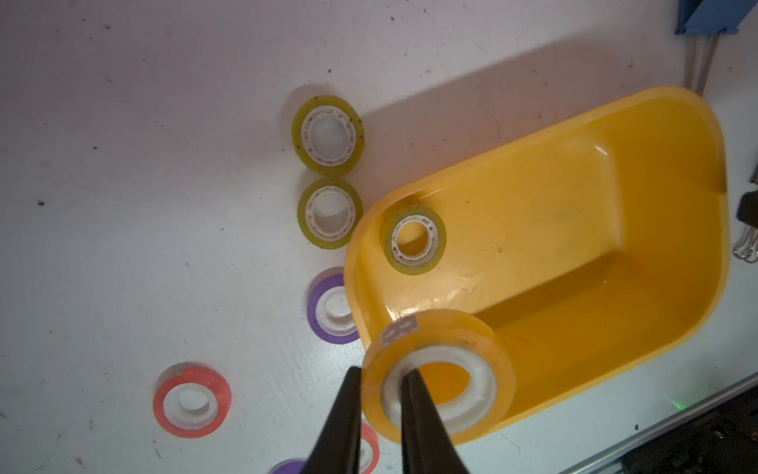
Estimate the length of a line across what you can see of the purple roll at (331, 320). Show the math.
Actual span ≈ 4.9 cm
Endpoints: (321, 281), (337, 343)
Span in pixels = sqrt((337 - 321)^2 + (343 - 281)^2) = 64 px
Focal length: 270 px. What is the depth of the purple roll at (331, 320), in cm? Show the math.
Depth = focal length * actual span / span in pixels = 270 * 4.9 / 64 = 20.7 cm
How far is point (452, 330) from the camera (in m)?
0.090
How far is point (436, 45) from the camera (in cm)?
18.9
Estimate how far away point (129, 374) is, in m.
0.203
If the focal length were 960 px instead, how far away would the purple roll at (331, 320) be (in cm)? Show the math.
Depth = focal length * actual span / span in pixels = 960 * 4.9 / 64 = 73.5 cm
